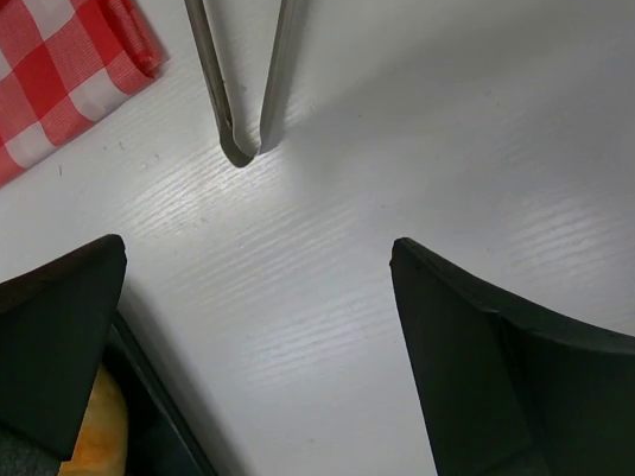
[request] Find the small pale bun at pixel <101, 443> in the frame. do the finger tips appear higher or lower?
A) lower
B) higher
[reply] B
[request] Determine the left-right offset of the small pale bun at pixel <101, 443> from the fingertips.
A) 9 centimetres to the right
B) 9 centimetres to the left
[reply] B
